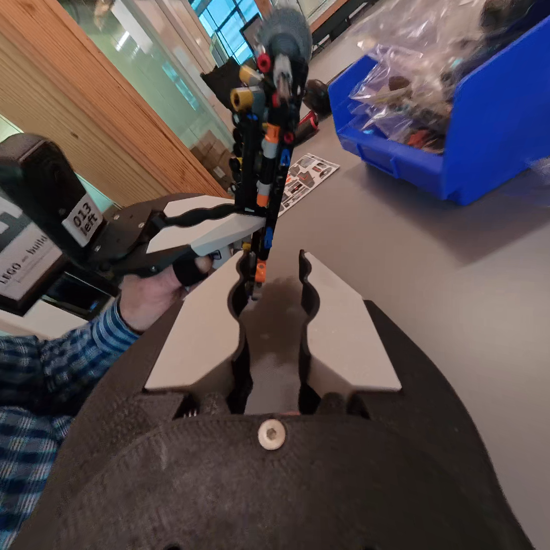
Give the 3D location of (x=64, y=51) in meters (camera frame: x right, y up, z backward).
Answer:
(-0.384, 0.408, -0.421)

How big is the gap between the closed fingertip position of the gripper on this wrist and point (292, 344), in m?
0.11

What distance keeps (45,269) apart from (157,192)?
27.7 cm

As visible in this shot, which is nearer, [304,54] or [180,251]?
[304,54]

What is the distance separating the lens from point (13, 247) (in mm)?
437

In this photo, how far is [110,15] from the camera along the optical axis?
311.1cm

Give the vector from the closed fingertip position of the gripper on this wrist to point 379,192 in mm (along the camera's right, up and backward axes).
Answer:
(124, 84, -123)

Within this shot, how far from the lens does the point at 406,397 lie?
0.199ft

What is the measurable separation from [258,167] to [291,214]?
238 millimetres

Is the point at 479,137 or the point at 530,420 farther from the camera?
the point at 479,137

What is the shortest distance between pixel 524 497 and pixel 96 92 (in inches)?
28.76

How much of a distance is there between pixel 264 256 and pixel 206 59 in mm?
5477

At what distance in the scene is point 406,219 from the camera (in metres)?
0.23

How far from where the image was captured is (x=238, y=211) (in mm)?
185

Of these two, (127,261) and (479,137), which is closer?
(479,137)

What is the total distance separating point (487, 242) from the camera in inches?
6.73

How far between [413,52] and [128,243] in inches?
11.95

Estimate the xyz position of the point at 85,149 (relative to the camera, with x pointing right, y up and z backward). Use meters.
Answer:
(-0.399, 0.265, -0.487)

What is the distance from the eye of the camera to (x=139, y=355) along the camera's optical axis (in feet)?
0.23

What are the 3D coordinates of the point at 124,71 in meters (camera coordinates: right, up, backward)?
(-2.115, 2.860, -3.243)

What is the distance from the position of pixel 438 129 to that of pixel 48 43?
636 millimetres

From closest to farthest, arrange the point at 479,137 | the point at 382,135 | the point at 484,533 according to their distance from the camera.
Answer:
the point at 484,533 → the point at 479,137 → the point at 382,135

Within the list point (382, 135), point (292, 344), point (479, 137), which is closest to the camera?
point (479, 137)

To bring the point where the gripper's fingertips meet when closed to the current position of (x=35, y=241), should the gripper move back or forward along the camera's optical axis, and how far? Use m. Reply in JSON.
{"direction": "forward", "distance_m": 0.302}

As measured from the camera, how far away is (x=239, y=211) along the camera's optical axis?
0.18m

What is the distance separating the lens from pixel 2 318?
113.2 cm

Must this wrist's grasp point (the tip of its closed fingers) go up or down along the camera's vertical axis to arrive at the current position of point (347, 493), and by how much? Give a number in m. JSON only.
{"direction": "down", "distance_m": 0.054}
